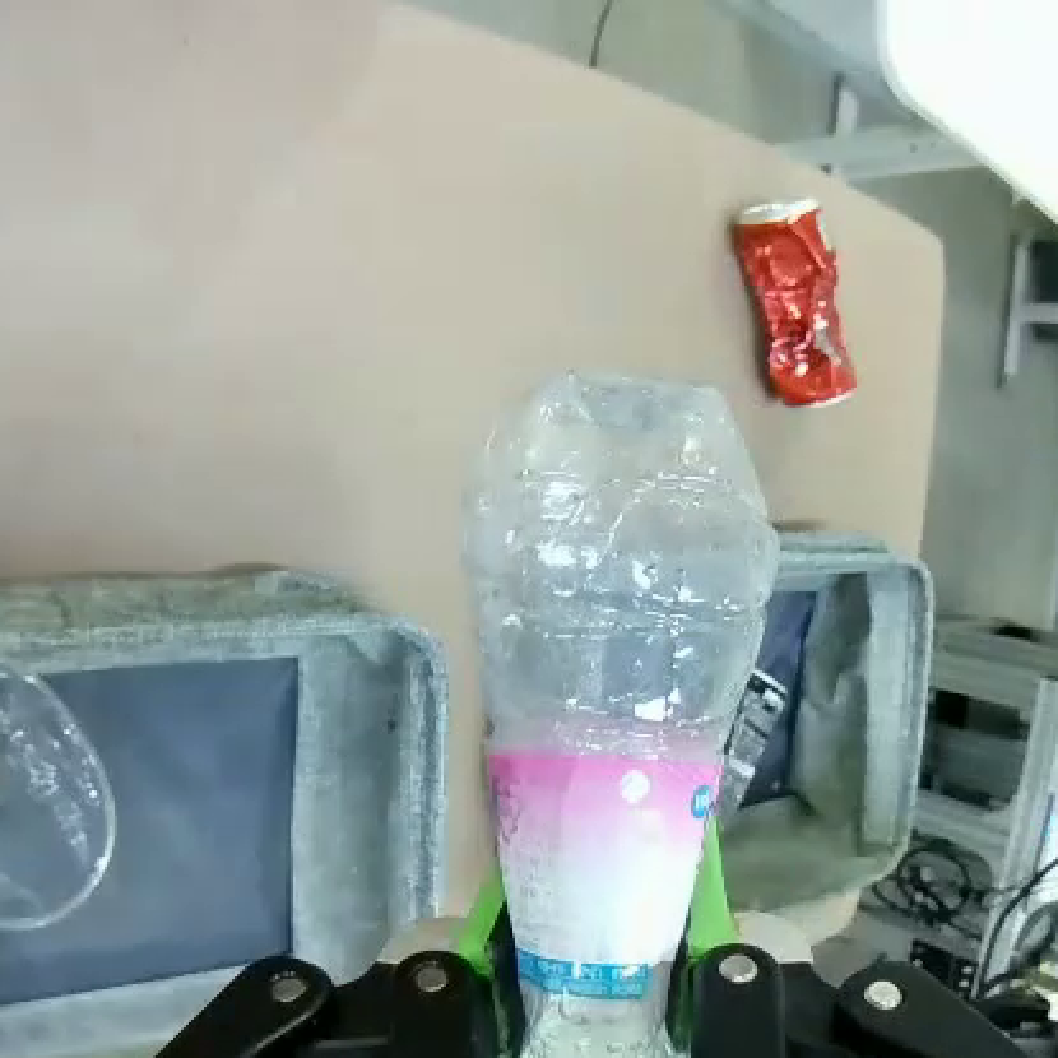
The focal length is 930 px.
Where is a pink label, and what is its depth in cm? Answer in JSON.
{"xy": [600, 834], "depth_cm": 11.0}
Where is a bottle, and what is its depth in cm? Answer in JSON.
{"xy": [623, 546], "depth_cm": 11.1}
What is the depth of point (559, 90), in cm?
44.0
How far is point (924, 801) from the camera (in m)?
1.638
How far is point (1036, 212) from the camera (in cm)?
258.3
